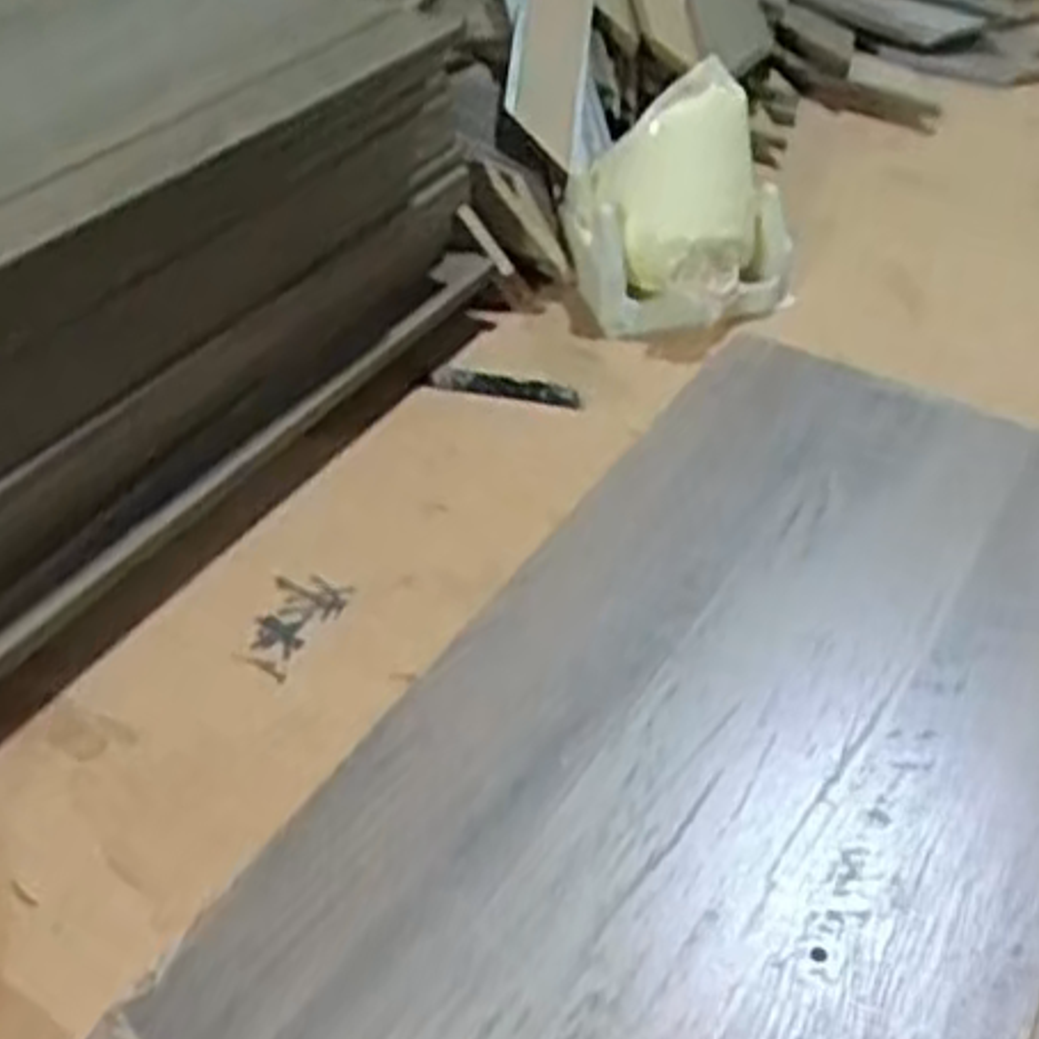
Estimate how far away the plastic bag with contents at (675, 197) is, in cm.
72.8
